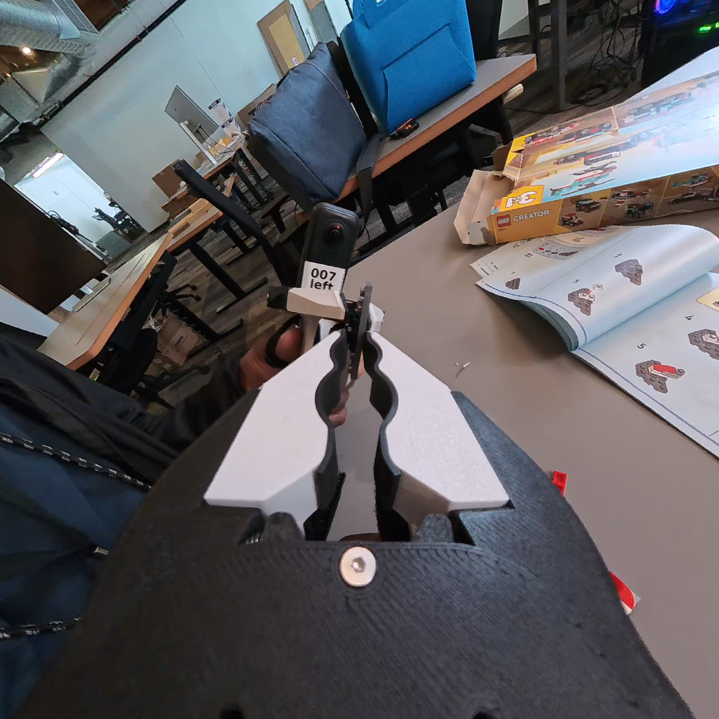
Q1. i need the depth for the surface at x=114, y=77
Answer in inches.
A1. Around 170.6 inches.

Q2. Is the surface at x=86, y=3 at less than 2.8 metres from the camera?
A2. no

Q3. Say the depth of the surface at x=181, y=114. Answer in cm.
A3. Maybe 305.5 centimetres.

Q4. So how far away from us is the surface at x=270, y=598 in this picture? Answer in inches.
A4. About 1.8 inches.

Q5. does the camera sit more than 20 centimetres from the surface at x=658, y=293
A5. yes

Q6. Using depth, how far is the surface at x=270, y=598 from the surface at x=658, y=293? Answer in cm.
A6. My estimate is 33.9 centimetres.

